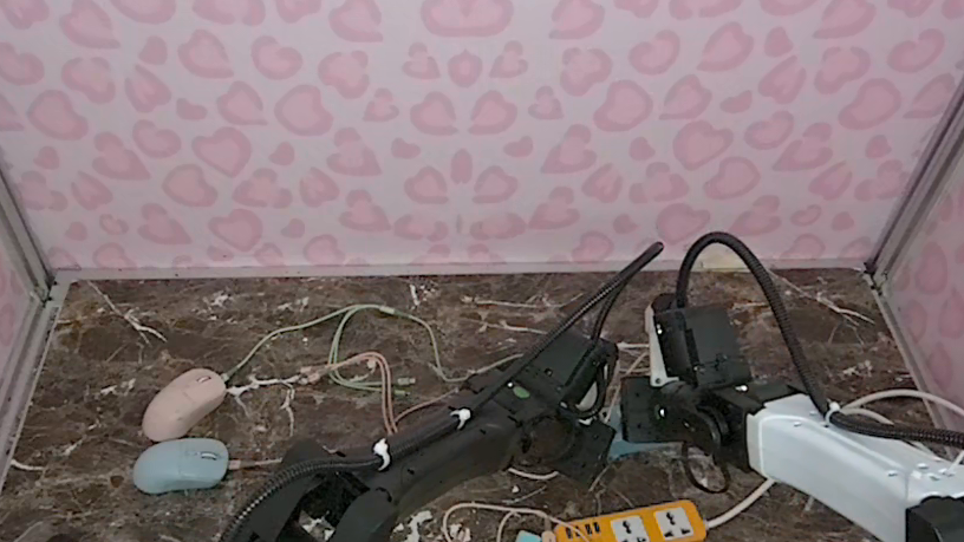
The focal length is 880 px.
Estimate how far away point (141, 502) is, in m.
1.012
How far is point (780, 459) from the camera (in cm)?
66.2
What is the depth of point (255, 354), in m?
1.147
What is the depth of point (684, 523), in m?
0.958
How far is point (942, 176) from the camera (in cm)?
112.0
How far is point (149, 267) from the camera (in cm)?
127.1
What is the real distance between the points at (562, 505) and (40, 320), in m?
0.761
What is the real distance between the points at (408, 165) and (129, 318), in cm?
43.0
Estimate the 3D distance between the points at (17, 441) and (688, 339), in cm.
79.4
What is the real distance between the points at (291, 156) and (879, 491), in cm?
80.4
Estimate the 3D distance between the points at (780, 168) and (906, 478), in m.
0.704
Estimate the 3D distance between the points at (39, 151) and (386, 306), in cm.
48.5
